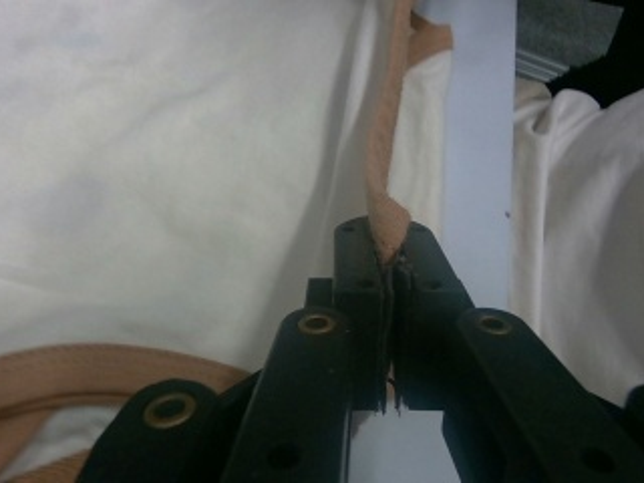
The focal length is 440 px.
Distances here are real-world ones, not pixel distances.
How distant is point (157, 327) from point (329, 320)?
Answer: 0.069m
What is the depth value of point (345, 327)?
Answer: 0.072m
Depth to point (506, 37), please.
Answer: 0.215m
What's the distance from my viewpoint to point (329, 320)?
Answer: 0.074m
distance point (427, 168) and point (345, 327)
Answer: 0.108m
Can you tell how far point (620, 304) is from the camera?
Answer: 0.157m
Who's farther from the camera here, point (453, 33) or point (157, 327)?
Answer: point (453, 33)
